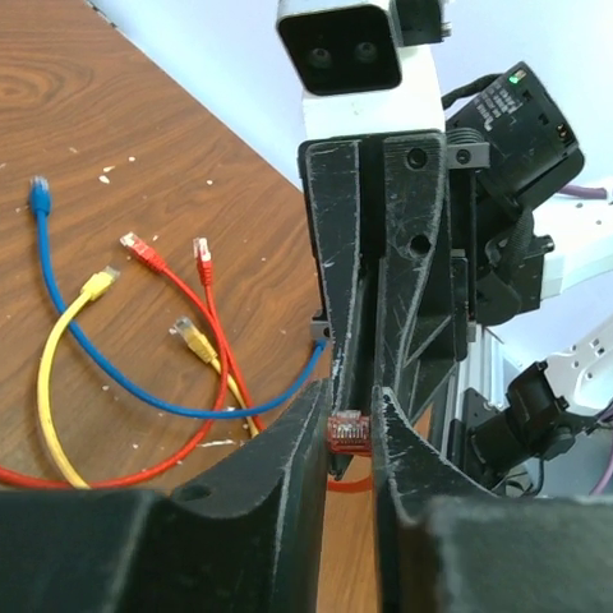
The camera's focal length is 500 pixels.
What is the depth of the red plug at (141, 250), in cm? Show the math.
Actual size ≈ 4.5 cm
Opposite edges: (124, 235), (162, 269)
Size in the image = √((162 − 124)² + (269 − 235)²) = 51 px
Depth = focal length × actual size / size in the image = 500 × 4.5 / 51 = 44.1 cm
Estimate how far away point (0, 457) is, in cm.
28.5
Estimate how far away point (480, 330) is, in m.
0.84
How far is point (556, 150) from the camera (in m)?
0.26
